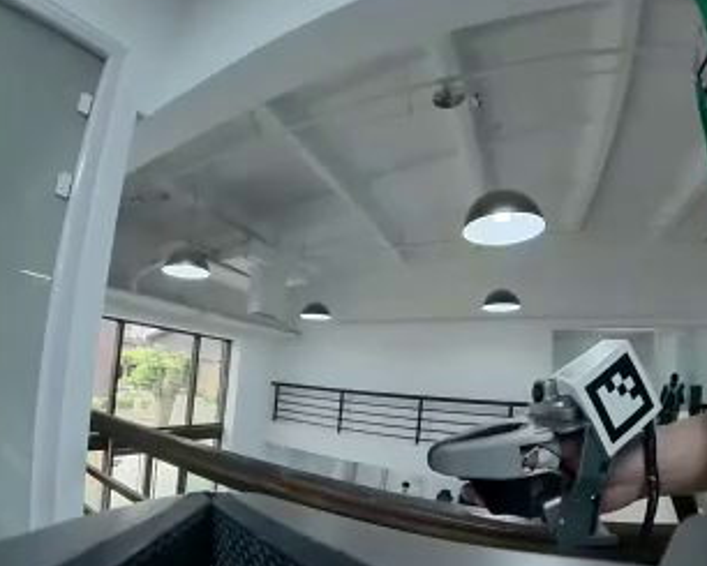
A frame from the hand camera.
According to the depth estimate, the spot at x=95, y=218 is 83 centimeters from the camera.
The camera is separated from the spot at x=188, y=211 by 369 centimeters.
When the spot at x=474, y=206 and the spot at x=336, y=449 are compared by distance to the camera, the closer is the spot at x=474, y=206.
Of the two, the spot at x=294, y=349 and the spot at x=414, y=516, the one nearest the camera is the spot at x=414, y=516.
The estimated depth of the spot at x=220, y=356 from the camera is 546 centimeters.
